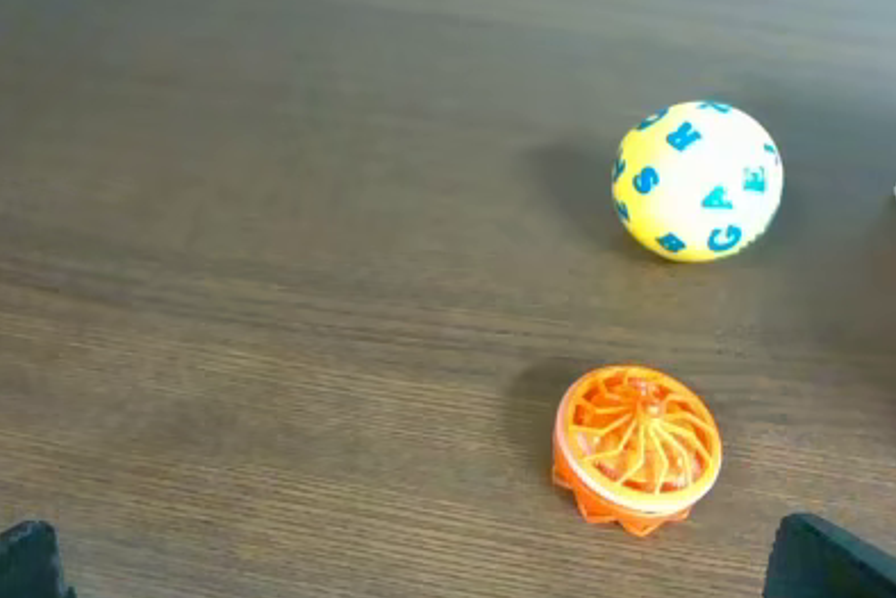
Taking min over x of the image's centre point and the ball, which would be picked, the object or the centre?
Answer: The centre.
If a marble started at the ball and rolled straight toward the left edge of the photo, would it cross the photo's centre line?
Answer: Yes.
